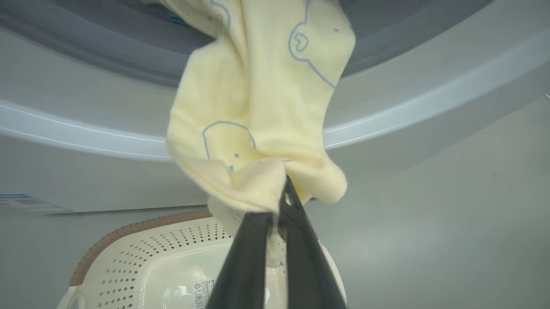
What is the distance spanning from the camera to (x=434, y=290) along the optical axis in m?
0.48

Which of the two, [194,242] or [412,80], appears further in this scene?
[194,242]

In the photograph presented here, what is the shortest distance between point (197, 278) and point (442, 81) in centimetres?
43.6

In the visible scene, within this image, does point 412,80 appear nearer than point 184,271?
Yes

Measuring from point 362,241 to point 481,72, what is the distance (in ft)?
1.41

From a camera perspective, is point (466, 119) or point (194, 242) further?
point (194, 242)

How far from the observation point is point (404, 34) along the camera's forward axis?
131mm

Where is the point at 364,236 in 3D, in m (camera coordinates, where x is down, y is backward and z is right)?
(0.205, -0.494, 0.213)

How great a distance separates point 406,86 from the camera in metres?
0.18

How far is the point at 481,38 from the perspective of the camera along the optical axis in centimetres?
14.4

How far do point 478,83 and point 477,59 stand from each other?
0.02m

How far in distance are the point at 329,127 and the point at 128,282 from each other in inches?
14.81

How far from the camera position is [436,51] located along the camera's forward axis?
0.15 m

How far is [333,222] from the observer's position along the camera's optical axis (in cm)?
48.9

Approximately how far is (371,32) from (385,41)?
0.01m

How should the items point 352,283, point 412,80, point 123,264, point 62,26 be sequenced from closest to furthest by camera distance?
point 62,26 < point 412,80 < point 123,264 < point 352,283

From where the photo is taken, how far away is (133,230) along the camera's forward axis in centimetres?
26.0

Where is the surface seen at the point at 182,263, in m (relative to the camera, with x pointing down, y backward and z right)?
(0.197, -0.359, -0.159)

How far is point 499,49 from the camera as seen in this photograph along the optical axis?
14.7 centimetres

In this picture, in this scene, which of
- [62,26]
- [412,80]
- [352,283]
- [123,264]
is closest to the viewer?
[62,26]

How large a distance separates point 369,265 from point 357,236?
64 millimetres

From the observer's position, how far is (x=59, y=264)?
1.089 ft

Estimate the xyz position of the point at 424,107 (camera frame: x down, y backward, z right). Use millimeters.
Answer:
(-40, -193, 141)
